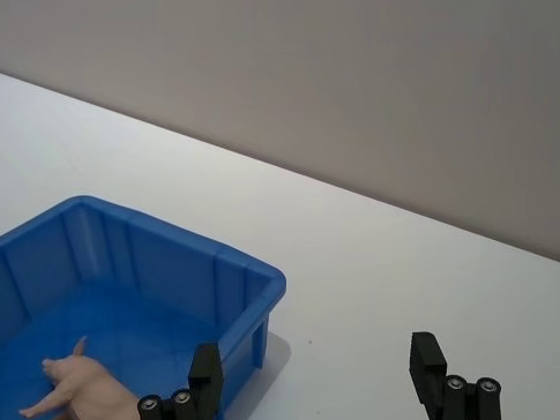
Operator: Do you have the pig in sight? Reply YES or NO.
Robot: YES
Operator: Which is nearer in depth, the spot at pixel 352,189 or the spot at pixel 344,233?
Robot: the spot at pixel 344,233
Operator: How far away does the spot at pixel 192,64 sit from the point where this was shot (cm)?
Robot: approximately 56.3 cm
